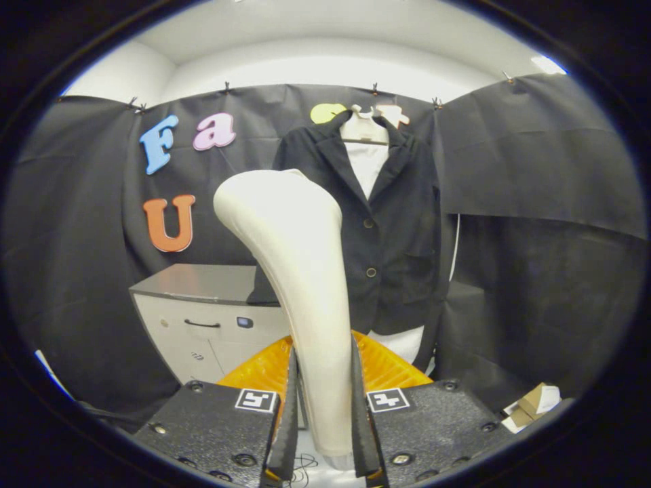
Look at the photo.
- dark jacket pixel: (392, 224)
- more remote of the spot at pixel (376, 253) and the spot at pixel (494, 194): the spot at pixel (494, 194)
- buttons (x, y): (370, 272)
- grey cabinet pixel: (206, 312)
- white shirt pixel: (367, 166)
